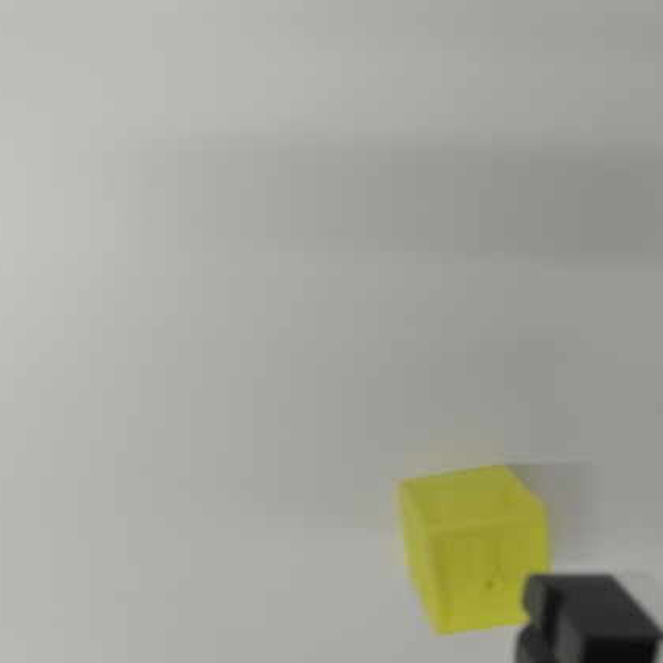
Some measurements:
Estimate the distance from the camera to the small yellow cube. Around 0.350 m.
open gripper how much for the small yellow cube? Around 0.064 m.
